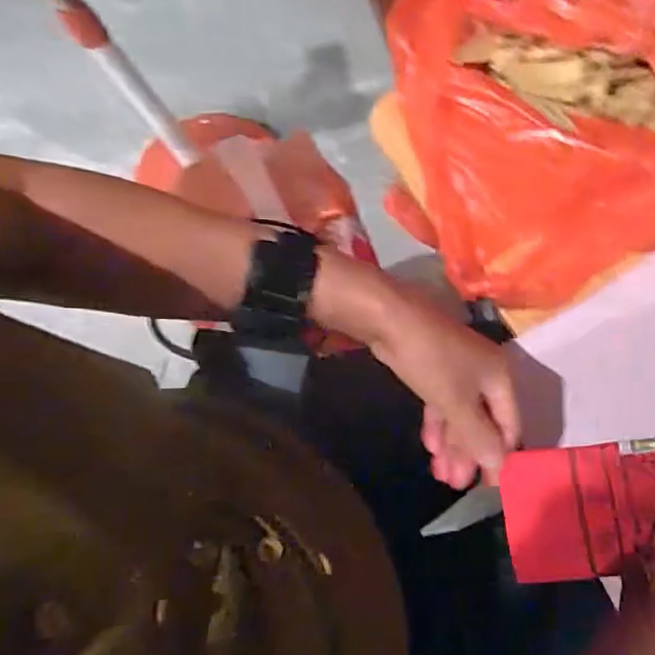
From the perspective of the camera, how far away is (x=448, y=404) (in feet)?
1.225

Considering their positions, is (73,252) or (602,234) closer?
(73,252)

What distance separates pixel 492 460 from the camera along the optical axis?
37.7 cm

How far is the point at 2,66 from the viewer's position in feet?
2.936

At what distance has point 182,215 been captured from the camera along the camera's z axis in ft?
1.230

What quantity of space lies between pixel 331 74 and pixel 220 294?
109.4 centimetres

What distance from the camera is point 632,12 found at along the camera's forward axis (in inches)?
18.60

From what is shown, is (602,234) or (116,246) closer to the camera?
(116,246)

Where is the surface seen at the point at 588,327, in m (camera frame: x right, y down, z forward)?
(0.211, 0.000, 0.461)

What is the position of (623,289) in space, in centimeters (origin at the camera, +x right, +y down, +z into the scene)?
(24.0, -3.1, 46.0)

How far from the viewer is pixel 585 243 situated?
0.472 m

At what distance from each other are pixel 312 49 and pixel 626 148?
104.2 centimetres

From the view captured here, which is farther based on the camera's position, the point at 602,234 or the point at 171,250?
the point at 602,234

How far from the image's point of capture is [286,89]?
136.1 cm

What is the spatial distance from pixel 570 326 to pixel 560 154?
0.445 feet

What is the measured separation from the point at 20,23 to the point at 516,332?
736mm

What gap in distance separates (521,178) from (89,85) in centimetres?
66.6

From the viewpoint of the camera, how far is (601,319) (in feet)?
1.507

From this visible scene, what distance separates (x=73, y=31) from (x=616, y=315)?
758mm

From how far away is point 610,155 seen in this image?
0.438 m

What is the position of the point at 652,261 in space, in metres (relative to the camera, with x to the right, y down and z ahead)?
(0.264, -0.054, 0.457)
